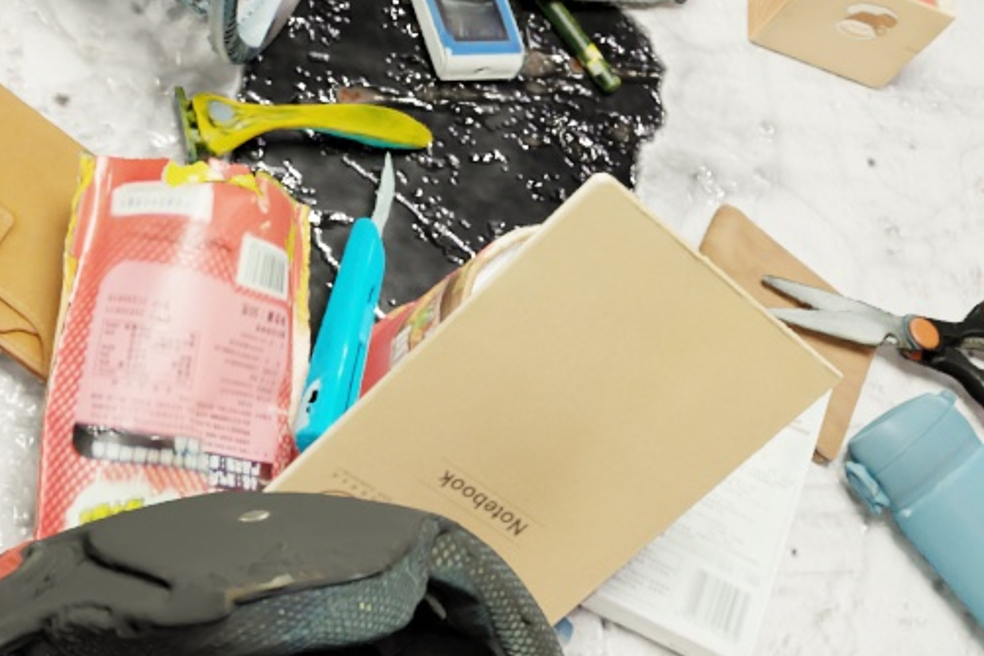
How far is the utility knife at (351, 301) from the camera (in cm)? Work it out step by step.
Edge pixels: (384, 154), (319, 436)
Actual size across the view ≈ 12.9 cm
Size in pixels = √((384 - 319)² + (436 - 154)²) = 289 px
Focal length ≈ 1800 px
Distance = focal length × actual size / size in pixels = 1800 × 12.9 / 289 = 80.3 cm
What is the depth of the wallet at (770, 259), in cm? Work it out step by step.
Edge pixels: (715, 211), (843, 446)
Actual size across the view ≈ 14.0 cm
Size in pixels = √((843 - 715)² + (446 - 211)²) = 268 px
Distance = focal length × actual size / size in pixels = 1800 × 14.0 / 268 = 94.0 cm
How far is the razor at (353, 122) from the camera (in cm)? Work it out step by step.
Edge pixels: (180, 123), (431, 143)
Actual size across the view ≈ 12.0 cm
Size in pixels = √((431 - 180)² + (143 - 123)²) = 252 px
Distance = focal length × actual size / size in pixels = 1800 × 12.0 / 252 = 85.7 cm
